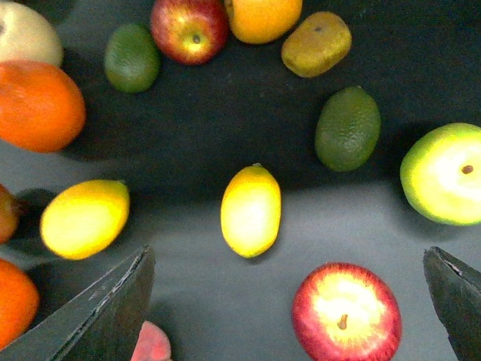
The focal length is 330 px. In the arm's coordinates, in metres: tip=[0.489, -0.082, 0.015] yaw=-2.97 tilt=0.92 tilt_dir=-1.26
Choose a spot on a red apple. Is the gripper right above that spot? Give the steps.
Red apple: at (347, 323)
Where the gripper would land: (304, 293)
Offset right in the picture ~ 0.028 m
Offset up in the picture ~ -0.019 m
Picture right, in the arm's axes = (cos(yaw), sin(yaw)) = (cos(-2.97), sin(-2.97)) = (-0.985, -0.171)
Picture up, in the arm's axes = (-sin(yaw), cos(yaw)) = (0.171, -0.985)
Move = offset right * picture right + offset up * picture up = 0.028 * (-0.985, -0.171) + (-0.019) * (0.171, -0.985) = (-0.031, 0.014) m
Target = tip + move = (0.489, -0.082) + (-0.031, 0.014) = (0.458, -0.068) m
Length of the move = sqrt((-0.031)**2 + 0.014**2) = 0.034 m
Lined up (within 0.02 m)? 0.034 >= 0.02, so no
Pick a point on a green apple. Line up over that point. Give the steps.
Green apple: at (460, 172)
Where the gripper would land: (304, 293)
Offset right in the picture ~ 0.116 m
Offset up in the picture ~ 0.083 m
Picture right, in the arm's axes = (cos(yaw), sin(yaw)) = (cos(-2.97), sin(-2.97)) = (-0.985, -0.171)
Picture up, in the arm's axes = (-sin(yaw), cos(yaw)) = (0.171, -0.985)
Move = offset right * picture right + offset up * picture up = 0.116 * (-0.985, -0.171) + 0.083 * (0.171, -0.985) = (-0.100, -0.102) m
Target = tip + move = (0.489, -0.082) + (-0.100, -0.102) = (0.389, -0.184) m
Length of the move = sqrt((-0.100)**2 + (-0.102)**2) = 0.143 m
Lined up before moving (within 0.02 m)? 0.143 >= 0.02, so no
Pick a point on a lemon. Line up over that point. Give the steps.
Lemon: at (85, 218)
Where the gripper would land: (304, 293)
Offset right in the picture ~ -0.192 m
Offset up in the picture ~ 0.063 m
Picture right, in the arm's axes = (cos(yaw), sin(yaw)) = (cos(-2.97), sin(-2.97)) = (-0.985, -0.171)
Picture up, in the arm's axes = (-sin(yaw), cos(yaw)) = (0.171, -0.985)
Move = offset right * picture right + offset up * picture up = -0.192 * (-0.985, -0.171) + 0.063 * (0.171, -0.985) = (0.200, -0.029) m
Target = tip + move = (0.489, -0.082) + (0.200, -0.029) = (0.689, -0.111) m
Length of the move = sqrt(0.200**2 + (-0.029)**2) = 0.202 m
Lined up before moving (within 0.02 m)? 0.202 >= 0.02, so no
